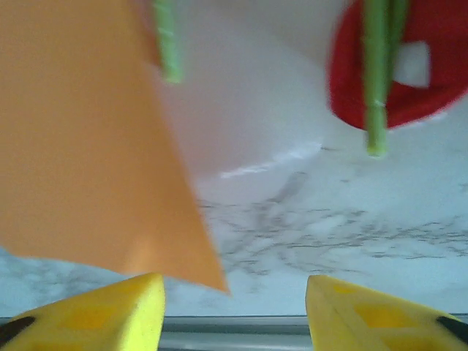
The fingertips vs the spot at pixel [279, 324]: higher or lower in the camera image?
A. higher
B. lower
A
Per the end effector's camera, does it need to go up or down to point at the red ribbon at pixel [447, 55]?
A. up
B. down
A
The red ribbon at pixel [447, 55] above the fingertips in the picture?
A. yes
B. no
A
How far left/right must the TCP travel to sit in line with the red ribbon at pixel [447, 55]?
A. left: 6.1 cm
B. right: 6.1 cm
B
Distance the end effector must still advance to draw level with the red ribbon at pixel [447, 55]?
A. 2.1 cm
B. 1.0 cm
A
